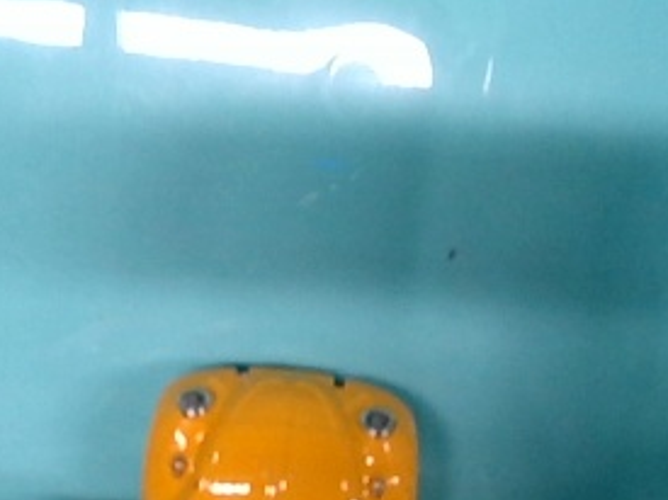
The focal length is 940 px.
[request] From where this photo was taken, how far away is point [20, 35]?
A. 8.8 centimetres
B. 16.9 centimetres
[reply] B. 16.9 centimetres
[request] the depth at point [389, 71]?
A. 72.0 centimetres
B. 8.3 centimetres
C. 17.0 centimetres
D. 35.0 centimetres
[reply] C. 17.0 centimetres
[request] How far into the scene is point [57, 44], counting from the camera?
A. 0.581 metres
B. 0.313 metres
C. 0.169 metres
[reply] C. 0.169 metres
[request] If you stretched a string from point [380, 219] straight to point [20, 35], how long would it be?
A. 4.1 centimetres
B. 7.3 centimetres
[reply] B. 7.3 centimetres
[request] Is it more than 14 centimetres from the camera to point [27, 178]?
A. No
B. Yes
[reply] B. Yes
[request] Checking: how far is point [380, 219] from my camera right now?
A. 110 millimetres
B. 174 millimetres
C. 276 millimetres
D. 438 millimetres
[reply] B. 174 millimetres
